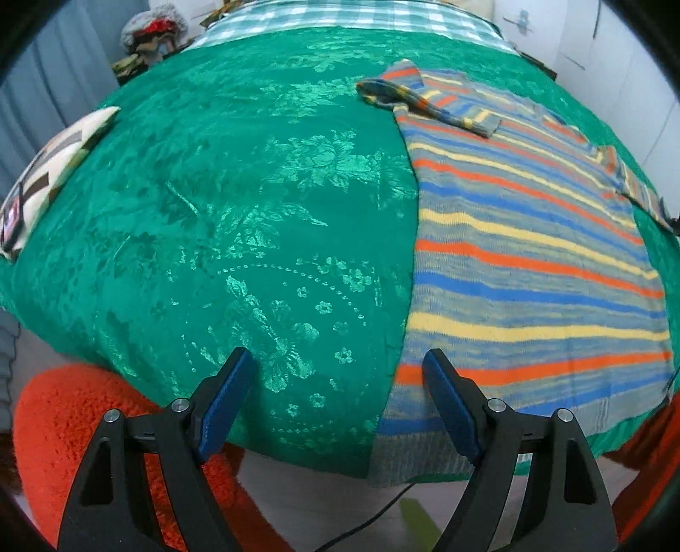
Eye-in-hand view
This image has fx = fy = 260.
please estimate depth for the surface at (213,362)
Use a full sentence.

From the viewpoint of this photo, the surface at (213,362) is 120 mm away.

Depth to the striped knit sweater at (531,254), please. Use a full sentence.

In this image, the depth of the striped knit sweater at (531,254) is roughly 132 mm.

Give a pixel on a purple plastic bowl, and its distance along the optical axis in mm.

I don't see a purple plastic bowl.

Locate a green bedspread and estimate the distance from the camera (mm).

(233,212), 169 mm

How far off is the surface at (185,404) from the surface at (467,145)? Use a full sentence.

Between the surface at (467,145) and the surface at (185,404), the distance is 258 mm.

